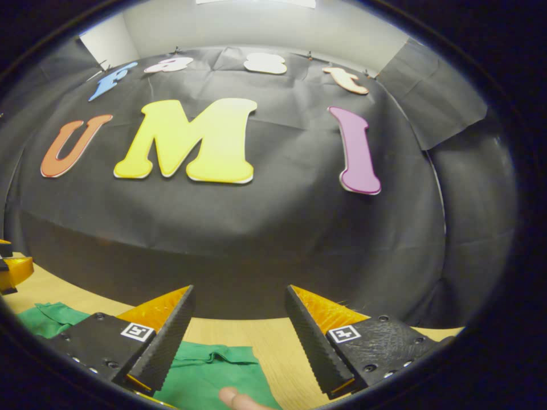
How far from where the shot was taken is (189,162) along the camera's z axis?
357mm

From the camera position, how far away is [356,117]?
0.503 m

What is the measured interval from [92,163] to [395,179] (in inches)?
35.24

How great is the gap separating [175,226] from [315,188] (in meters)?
0.309

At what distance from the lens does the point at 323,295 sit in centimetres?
39.6

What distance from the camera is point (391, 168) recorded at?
0.498 m

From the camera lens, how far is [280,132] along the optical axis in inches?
17.21

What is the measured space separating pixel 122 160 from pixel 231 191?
0.976 ft

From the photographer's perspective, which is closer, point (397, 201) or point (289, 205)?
point (289, 205)

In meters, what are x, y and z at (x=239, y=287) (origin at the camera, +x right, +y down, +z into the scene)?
(-0.065, 0.192, 0.335)

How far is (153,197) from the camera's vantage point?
0.314 meters

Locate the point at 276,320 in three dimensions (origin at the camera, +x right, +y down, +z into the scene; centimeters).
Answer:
(2.0, 31.8, 36.4)

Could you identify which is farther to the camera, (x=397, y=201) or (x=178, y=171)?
(x=397, y=201)

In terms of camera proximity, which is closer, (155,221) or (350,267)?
(155,221)

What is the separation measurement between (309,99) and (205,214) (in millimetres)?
558

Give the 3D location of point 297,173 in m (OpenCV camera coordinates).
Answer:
(0.054, -0.079, 0.403)

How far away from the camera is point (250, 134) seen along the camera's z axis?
41.7 cm

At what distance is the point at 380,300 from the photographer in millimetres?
395

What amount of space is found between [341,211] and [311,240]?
107mm

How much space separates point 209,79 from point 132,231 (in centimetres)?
62.7

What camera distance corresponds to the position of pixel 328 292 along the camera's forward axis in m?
0.399
